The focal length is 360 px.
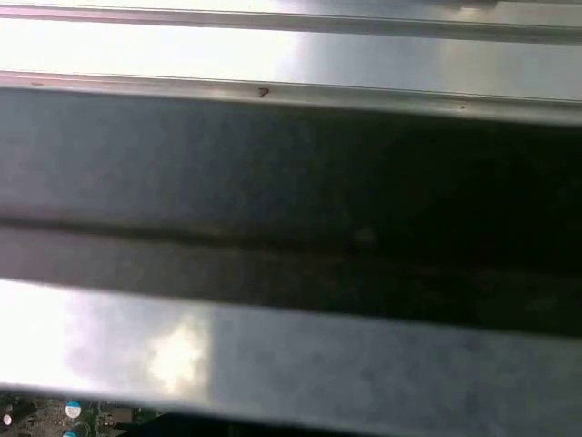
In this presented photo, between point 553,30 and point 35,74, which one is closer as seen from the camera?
point 553,30

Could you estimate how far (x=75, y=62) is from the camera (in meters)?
0.217

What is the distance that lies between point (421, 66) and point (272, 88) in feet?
0.282

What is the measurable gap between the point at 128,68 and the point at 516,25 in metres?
0.225

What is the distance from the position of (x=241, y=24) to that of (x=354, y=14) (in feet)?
0.216

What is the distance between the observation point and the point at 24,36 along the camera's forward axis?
219 millimetres

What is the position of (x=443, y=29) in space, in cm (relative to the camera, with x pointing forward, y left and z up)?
(20.3, -8.8, 11.1)

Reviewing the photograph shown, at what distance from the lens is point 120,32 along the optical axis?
21.5 cm

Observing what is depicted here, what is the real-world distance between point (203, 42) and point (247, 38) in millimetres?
27

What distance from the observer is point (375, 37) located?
0.676ft

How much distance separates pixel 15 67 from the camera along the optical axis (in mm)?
219

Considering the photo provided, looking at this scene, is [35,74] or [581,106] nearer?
[581,106]

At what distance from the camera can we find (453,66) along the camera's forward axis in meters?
0.202

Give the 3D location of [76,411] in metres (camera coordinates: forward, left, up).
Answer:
(0.170, 0.101, -0.090)

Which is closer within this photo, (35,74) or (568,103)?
(568,103)

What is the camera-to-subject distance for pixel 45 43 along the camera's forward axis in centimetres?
21.8

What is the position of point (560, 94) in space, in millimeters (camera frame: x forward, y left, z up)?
(196, -149, 71)

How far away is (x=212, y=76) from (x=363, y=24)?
0.093m

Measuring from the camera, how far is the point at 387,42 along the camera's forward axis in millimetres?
205

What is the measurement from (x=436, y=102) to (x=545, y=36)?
69mm

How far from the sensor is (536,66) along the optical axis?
19.8 cm
